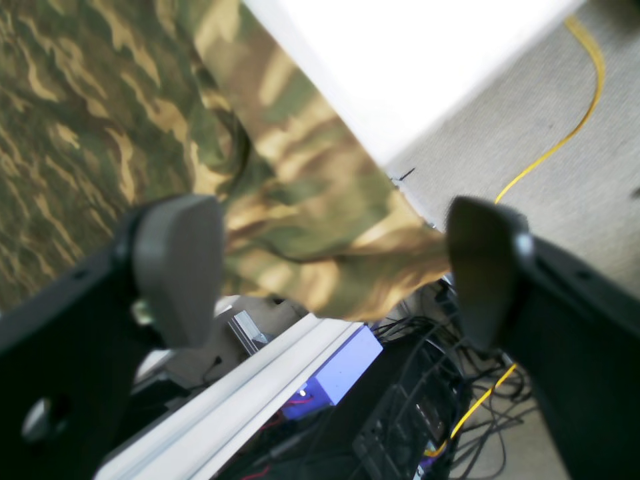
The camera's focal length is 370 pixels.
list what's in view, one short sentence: Camo cloth, a white surface, dark gripper fingers, a yellow cable, tangled black cables, a long white rail, a purple-blue part and grey floor.
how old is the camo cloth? Can't tell the cloth's age from a photo.
Which one's nearer, the spot at pixel (452, 441) or the spot at pixel (262, 390)? Answer in a sentence. That would be the spot at pixel (262, 390).
Please estimate how far the metal rail near (238, 401) lies from the spot at pixel (339, 364). Answer in centimetres. Answer in a sentence. That's roughly 13 centimetres.
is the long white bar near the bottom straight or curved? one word Straight
